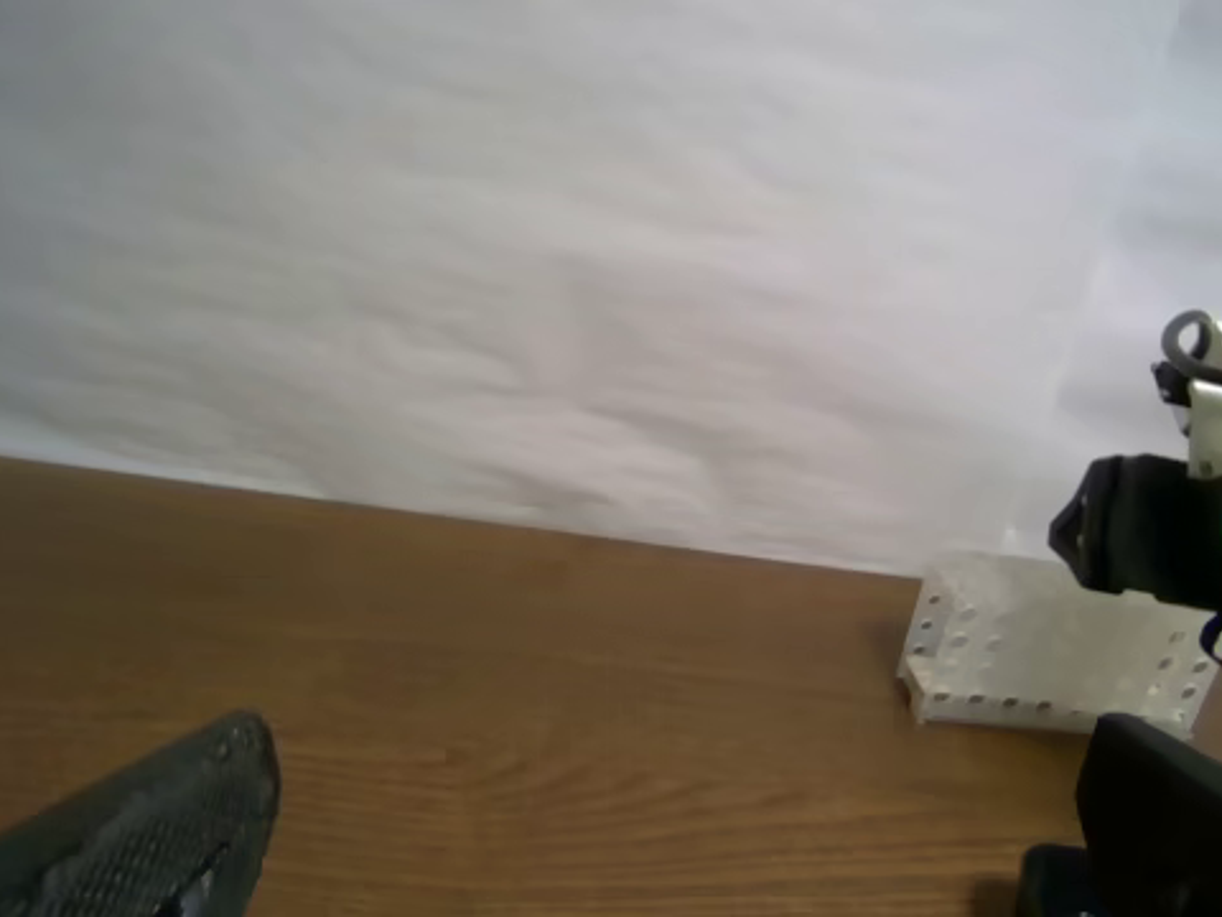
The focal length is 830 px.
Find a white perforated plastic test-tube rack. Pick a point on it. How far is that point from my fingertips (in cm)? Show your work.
Where the fingertips would meet: pixel (676, 764), depth ≈ 9.7 cm
White perforated plastic test-tube rack: pixel (1037, 653), depth ≈ 49.7 cm
Ahead = object depth − fingertip depth = 49.7 − 9.7 = 40.0 cm
Right of the fingertips ≈ 21.9 cm
Down from the fingertips ≈ 8.1 cm
Distance = √(ahead² + right² + down²) = √(40.0² + 21.9² + 8.1²) = 46.3 cm
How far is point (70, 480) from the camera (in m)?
0.631
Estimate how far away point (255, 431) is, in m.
0.644
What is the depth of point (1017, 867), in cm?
40.7
